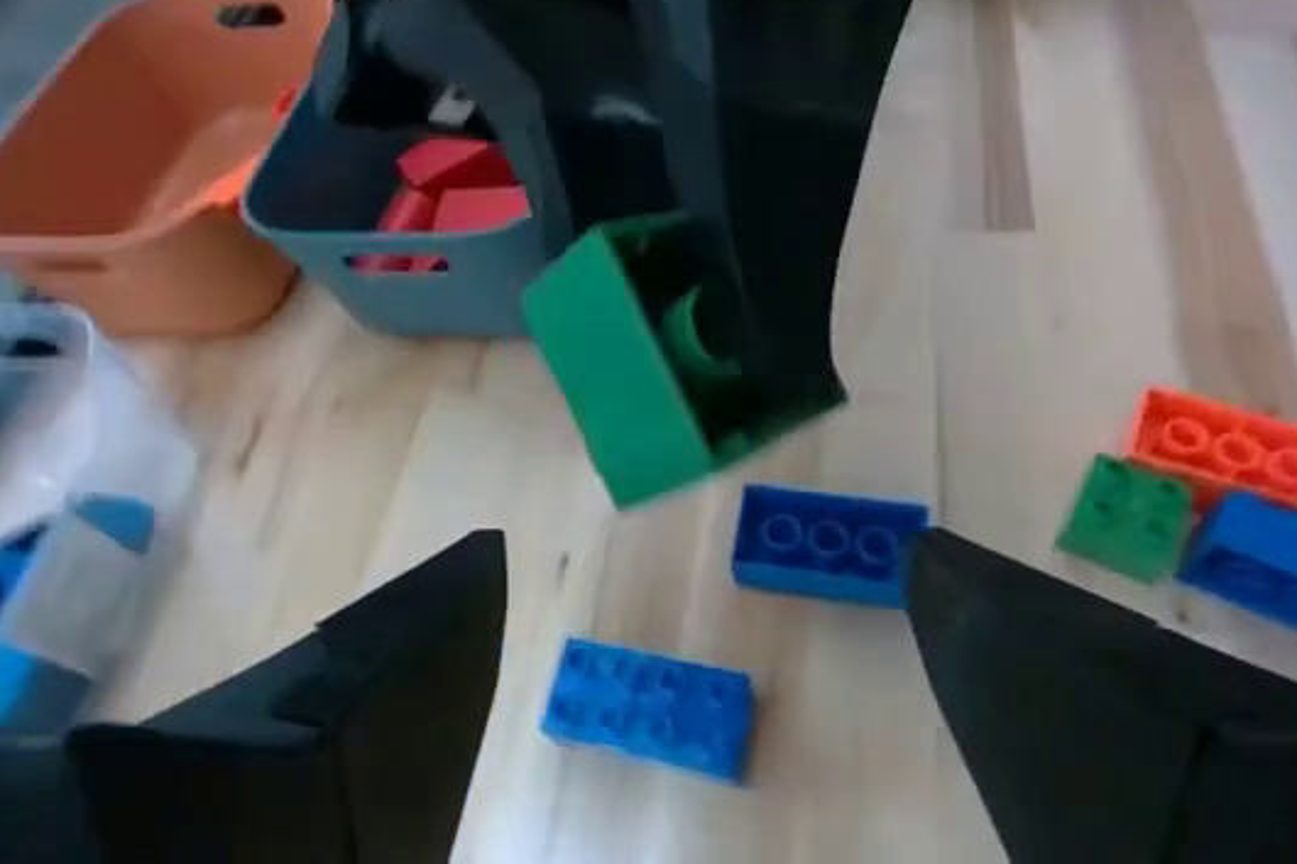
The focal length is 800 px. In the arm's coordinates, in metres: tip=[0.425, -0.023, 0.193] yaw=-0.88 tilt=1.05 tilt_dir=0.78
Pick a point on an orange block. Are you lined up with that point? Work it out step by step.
Orange block: pixel (1229, 449)
Where the gripper would land if it went straight down: (704, 569)
Offset right in the picture ≈ 0.177 m
Offset up in the picture ≈ 0.112 m
Picture right, in the arm's axes = (cos(yaw), sin(yaw)) = (cos(-0.88), sin(-0.88)) = (0.637, -0.771)
Picture up, in the arm's axes = (-sin(yaw), cos(yaw)) = (0.771, 0.637)
Move = offset right * picture right + offset up * picture up = 0.177 * (0.637, -0.771) + 0.112 * (0.771, 0.637) = (0.199, -0.065) m
New position = tip + move = (0.425, -0.023) + (0.199, -0.065) = (0.624, -0.088) m
Length of the move = sqrt(0.199^2 + (-0.065)^2) = 0.209 m
Lined up (within 0.02 m)? 0.209 >= 0.02, so no
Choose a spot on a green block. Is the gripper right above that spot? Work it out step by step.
Green block: pixel (1126, 532)
Where the gripper would land if it went straight down: (704, 569)
Offset right in the picture ≈ 0.133 m
Offset up in the picture ≈ 0.084 m
Picture right, in the arm's axes = (cos(yaw), sin(yaw)) = (cos(-0.88), sin(-0.88)) = (0.637, -0.771)
Picture up, in the arm's axes = (-sin(yaw), cos(yaw)) = (0.771, 0.637)
Move = offset right * picture right + offset up * picture up = 0.133 * (0.637, -0.771) + 0.084 * (0.771, 0.637) = (0.149, -0.049) m
New position = tip + move = (0.425, -0.023) + (0.149, -0.049) = (0.574, -0.072) m
Length of the move = sqrt(0.149^2 + (-0.049)^2) = 0.157 m
Lined up (within 0.02 m)? 0.157 >= 0.02, so no
